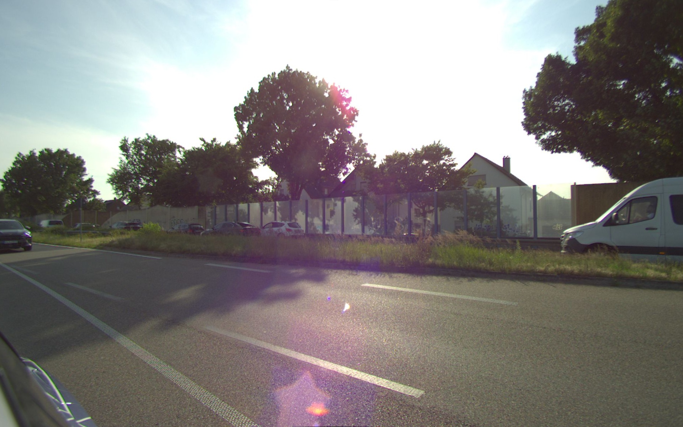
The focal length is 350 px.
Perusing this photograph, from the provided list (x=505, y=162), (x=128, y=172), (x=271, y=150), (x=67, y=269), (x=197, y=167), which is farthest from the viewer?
(x=128, y=172)

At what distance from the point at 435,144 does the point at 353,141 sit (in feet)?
32.1

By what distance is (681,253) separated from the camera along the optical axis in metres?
9.07

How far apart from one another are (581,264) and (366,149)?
2946cm

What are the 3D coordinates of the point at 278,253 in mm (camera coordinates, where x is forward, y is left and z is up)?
(11435, 1858, -1277)

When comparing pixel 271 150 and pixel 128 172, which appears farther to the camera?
pixel 128 172

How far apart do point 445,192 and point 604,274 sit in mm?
20407

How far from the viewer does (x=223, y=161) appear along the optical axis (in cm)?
4432

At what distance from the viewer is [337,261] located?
1033 centimetres

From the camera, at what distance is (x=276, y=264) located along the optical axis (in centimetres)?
1108

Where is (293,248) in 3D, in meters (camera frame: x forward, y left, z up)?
(11.26, 1.36, -1.13)

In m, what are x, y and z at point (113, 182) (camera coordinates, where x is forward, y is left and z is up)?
(57.15, 35.87, 4.71)

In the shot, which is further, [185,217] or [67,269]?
[185,217]

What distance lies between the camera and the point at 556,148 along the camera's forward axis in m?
21.8

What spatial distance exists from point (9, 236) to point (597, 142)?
30.5m

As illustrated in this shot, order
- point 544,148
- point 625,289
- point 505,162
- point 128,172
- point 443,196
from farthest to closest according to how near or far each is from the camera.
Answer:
point 128,172, point 505,162, point 443,196, point 544,148, point 625,289

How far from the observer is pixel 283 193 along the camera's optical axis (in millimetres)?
65411

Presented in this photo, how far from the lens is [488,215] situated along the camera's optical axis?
25175 mm

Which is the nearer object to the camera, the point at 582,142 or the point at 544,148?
the point at 582,142

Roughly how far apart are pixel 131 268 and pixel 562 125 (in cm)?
2228

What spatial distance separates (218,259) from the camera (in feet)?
40.4

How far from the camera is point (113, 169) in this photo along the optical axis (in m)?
57.3

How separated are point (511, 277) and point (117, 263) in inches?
474
